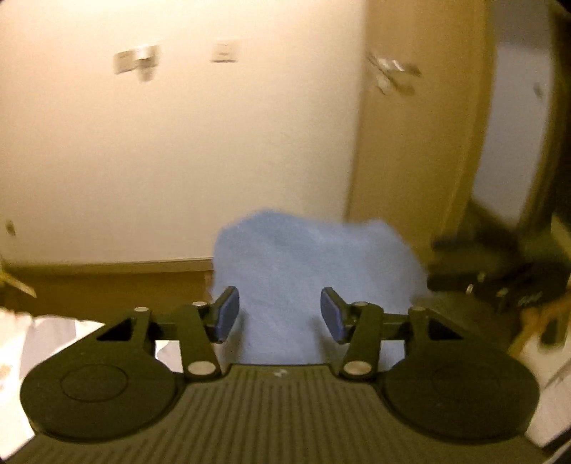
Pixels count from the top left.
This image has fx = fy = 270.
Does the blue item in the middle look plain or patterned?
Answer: Plain
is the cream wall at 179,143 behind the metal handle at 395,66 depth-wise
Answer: Yes.
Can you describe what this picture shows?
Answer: A blurry indoor view shows a blue, fabric-like item behind two black gripper parts, with a cream wall and a wooden door in the background.
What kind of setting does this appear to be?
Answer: An indoor room
